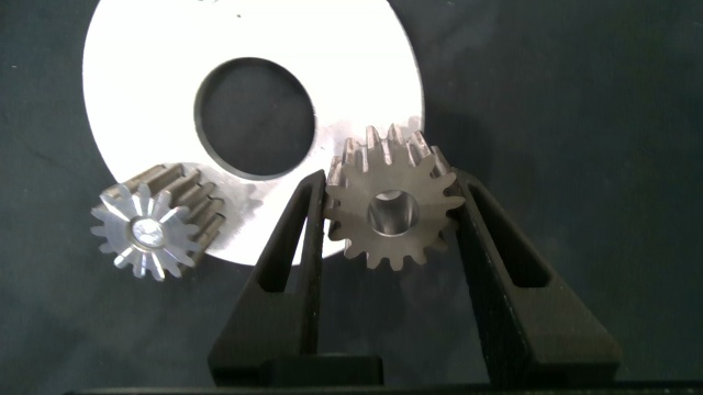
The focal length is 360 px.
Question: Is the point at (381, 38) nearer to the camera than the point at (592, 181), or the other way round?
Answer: The closer one is the point at (381, 38).

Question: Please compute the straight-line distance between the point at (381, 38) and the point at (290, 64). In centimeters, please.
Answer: Close to 3.6 cm.

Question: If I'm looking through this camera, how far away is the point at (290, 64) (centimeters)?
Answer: About 13.9 cm from the camera.

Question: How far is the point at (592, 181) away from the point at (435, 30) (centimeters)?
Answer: Straight line: 9.8 cm.

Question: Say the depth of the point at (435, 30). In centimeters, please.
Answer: Around 14.0 cm.

